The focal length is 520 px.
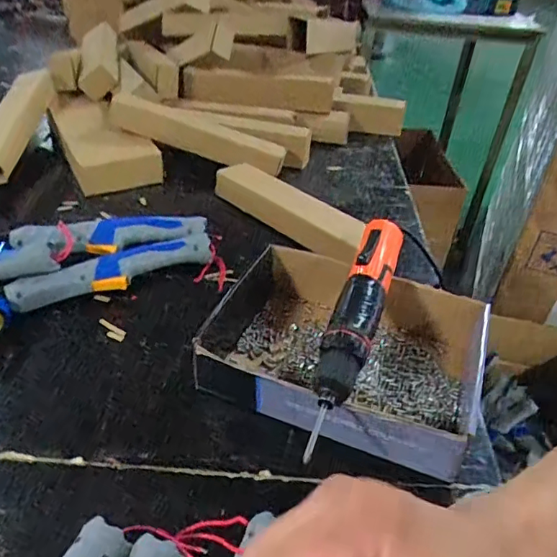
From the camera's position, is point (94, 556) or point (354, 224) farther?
point (354, 224)

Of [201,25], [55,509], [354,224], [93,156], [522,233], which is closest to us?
[55,509]

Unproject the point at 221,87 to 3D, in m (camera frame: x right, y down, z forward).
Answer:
(-0.112, -0.374, 1.020)

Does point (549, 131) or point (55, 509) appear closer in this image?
point (55, 509)

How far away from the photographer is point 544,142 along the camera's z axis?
1.55 meters

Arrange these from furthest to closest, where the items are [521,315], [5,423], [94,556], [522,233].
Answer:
[521,315] → [522,233] → [5,423] → [94,556]

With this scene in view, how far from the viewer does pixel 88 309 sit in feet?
1.85

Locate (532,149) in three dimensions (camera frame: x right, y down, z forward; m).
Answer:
(0.778, -0.396, 1.597)

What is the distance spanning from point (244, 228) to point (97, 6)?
918 mm

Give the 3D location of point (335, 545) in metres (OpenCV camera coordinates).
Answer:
(0.021, 0.098, 0.190)

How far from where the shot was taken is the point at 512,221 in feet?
5.73

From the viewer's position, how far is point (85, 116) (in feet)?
2.76

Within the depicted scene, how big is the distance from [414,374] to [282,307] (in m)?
0.15

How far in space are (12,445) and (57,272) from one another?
0.19 metres

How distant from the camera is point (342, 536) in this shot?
19.3 cm

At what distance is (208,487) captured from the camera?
1.346 ft

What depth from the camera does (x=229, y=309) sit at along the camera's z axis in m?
0.55

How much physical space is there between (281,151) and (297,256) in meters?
0.34

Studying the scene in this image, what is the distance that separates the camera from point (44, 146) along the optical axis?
0.83 m

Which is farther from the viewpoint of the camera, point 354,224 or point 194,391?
point 354,224

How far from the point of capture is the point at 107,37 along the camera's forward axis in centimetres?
107.5

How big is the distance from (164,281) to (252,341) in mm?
138

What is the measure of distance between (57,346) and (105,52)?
0.71 metres
